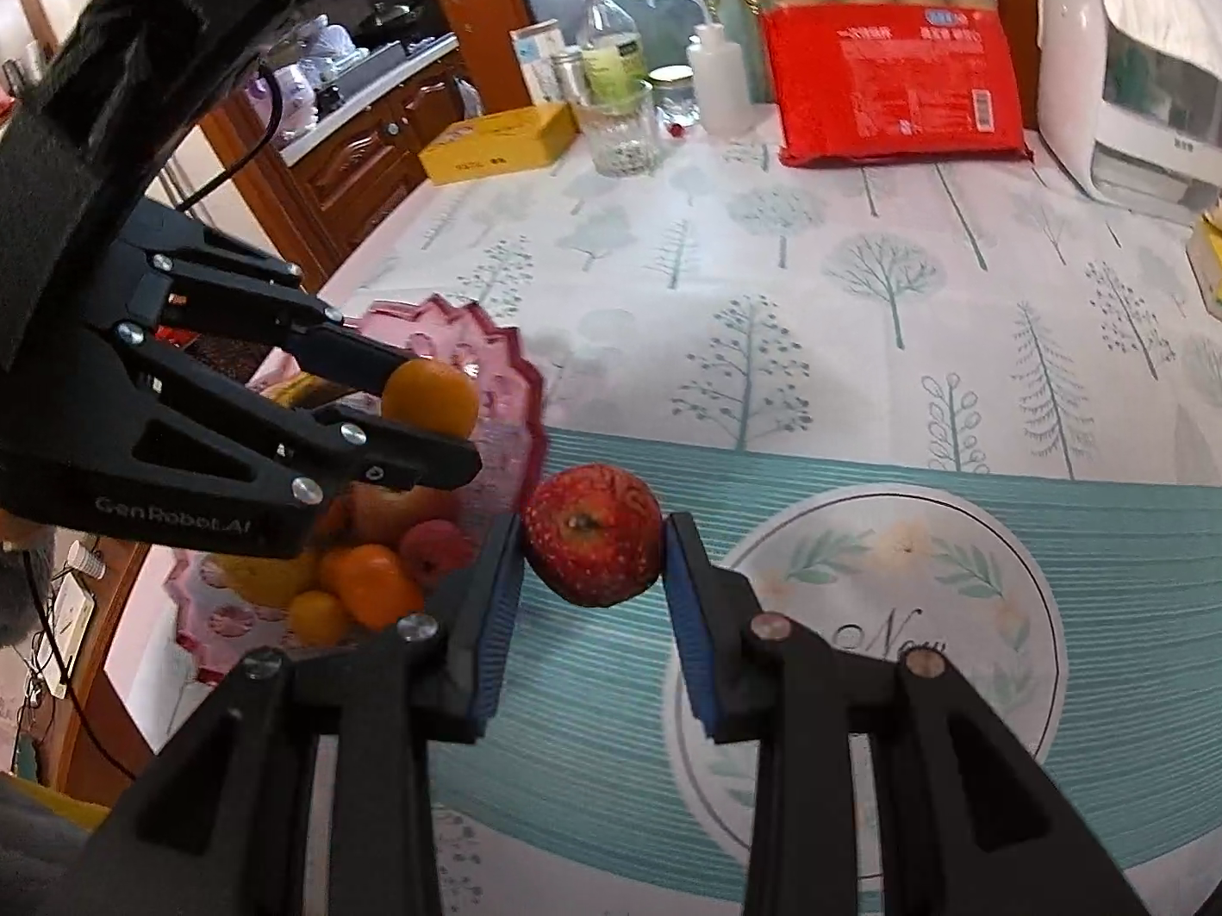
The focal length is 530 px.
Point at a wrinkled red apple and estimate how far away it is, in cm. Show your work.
Pixel: (591, 520)
Endpoints: (586, 465), (603, 606)
Apparent size = sqrt((603 - 586)^2 + (606 - 465)^2) = 142 px
Real size ≈ 3.1 cm
Distance = focal length * real size / apparent size = 530 * 3.1 / 142 = 11.6 cm
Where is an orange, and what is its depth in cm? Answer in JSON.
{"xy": [433, 396], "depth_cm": 15.7}
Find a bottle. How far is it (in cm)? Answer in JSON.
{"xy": [611, 42], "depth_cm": 51.7}
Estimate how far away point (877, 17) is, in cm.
34.1
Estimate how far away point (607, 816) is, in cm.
17.8
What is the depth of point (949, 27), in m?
0.326
